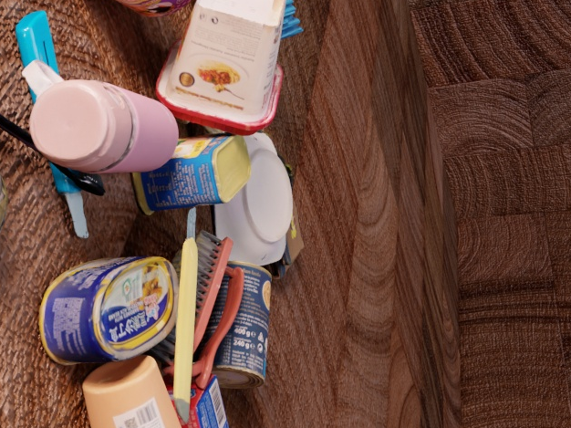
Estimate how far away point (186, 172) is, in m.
0.771
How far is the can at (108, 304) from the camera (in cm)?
65.8
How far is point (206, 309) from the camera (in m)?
0.738
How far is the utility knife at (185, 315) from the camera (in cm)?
70.3
